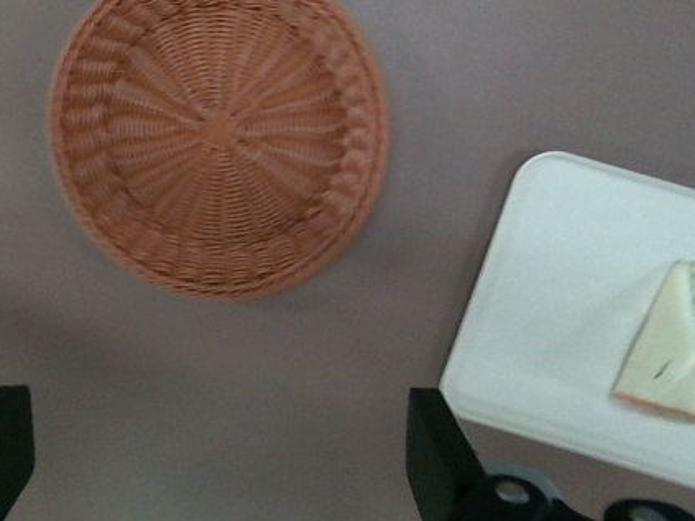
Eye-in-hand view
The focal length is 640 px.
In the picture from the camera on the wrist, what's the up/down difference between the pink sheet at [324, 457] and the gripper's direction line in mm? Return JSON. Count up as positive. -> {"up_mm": null}
